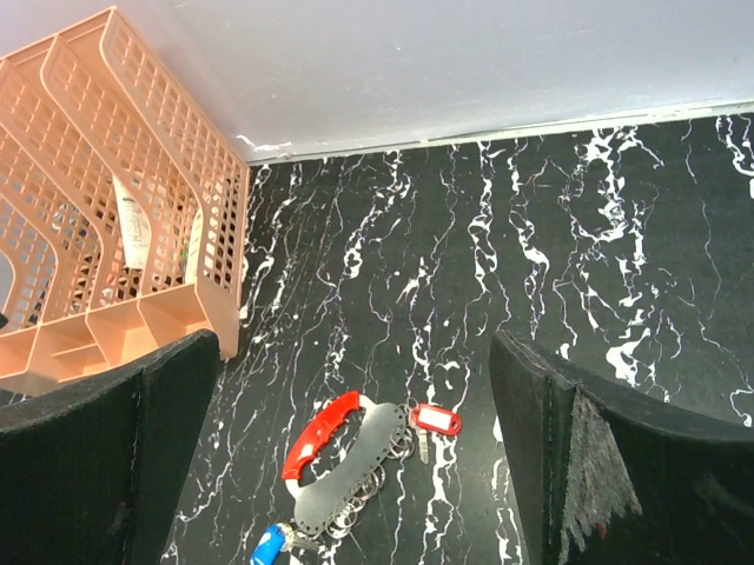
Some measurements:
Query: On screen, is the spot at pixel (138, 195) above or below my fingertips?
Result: Above.
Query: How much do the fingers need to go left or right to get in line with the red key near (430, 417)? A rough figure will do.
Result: Right by 6 centimetres.
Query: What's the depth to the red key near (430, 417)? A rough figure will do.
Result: 46 centimetres.
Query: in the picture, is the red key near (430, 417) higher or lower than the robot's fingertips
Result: Lower.
